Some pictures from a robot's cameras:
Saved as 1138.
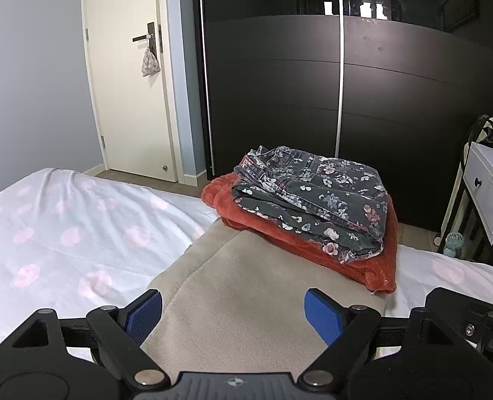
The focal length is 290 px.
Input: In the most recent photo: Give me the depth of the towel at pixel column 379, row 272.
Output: about 34.2 cm
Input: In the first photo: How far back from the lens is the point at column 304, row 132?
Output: about 146.2 cm
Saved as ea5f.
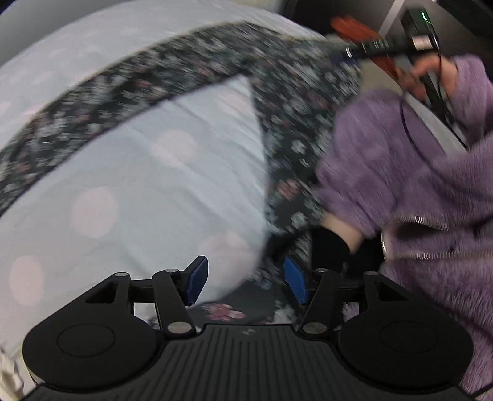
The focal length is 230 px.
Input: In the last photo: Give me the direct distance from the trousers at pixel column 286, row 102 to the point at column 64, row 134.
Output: about 38.4 cm
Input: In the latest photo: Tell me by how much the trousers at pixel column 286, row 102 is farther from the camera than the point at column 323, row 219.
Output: about 10.1 cm
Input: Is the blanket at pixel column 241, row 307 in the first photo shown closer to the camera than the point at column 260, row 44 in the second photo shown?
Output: yes
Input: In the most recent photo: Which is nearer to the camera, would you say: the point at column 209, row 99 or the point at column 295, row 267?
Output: the point at column 295, row 267
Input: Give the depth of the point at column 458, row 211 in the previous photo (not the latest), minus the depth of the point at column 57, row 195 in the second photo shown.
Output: 70.0 cm
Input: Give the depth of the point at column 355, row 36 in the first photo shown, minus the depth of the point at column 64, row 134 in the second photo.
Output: 83.8 cm
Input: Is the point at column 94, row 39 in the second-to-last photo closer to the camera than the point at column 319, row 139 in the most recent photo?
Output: no
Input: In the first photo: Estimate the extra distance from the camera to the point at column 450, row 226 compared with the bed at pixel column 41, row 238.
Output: about 40.2 cm
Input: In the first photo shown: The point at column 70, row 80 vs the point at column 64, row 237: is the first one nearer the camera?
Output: no
